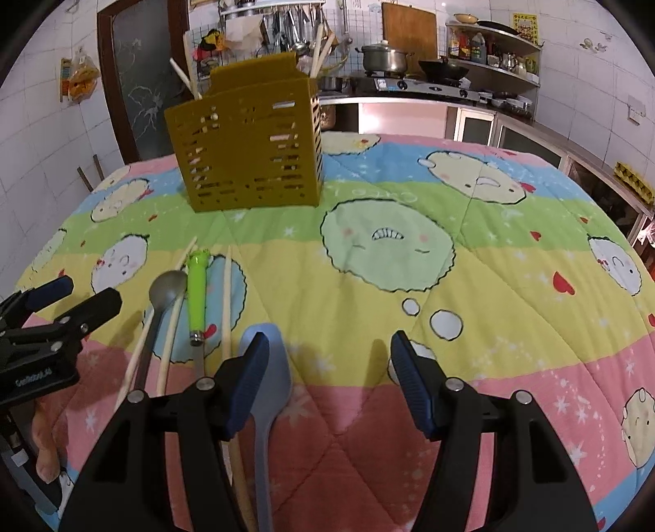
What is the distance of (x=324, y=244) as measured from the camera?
0.655ft

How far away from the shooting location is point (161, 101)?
103.5 cm

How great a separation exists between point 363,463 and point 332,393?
0.041 meters

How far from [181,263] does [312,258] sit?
0.394 ft

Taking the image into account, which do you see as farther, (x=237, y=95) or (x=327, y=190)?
(x=327, y=190)

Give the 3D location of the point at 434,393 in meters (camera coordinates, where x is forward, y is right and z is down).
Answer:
(0.071, 0.035, 0.041)

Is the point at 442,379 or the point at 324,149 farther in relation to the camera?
the point at 324,149

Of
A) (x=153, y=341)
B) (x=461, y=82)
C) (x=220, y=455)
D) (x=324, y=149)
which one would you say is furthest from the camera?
(x=461, y=82)

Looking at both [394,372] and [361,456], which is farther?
[394,372]

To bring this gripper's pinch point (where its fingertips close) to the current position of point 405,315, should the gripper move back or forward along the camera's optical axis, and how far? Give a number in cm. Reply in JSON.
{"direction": "forward", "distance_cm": 2.1}

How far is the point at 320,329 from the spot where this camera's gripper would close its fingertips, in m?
0.019

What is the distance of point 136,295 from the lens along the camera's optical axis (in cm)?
17.6

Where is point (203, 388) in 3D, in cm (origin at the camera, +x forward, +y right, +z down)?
(6.9, -4.1, 3.9)

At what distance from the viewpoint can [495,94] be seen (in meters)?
1.268

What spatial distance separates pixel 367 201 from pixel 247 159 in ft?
0.405

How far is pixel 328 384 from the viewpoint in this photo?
0.405 ft

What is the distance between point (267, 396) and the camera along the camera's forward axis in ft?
0.380

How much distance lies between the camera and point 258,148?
0.210 metres

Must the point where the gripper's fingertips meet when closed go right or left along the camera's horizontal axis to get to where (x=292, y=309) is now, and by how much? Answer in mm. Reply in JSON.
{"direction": "left", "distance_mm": 24}

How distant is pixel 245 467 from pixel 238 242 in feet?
0.574

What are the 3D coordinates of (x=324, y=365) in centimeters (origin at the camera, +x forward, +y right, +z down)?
(13.1, -0.2, 5.3)

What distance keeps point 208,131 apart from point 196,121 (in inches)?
0.66

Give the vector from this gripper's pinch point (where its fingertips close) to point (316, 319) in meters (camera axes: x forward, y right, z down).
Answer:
(0.024, -0.009, -0.005)

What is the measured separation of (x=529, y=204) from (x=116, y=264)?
0.484 m

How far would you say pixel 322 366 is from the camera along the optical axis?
5.13 inches

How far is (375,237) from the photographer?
0.663 feet

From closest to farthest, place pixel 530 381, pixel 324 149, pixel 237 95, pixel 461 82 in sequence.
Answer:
pixel 530 381 < pixel 237 95 < pixel 324 149 < pixel 461 82
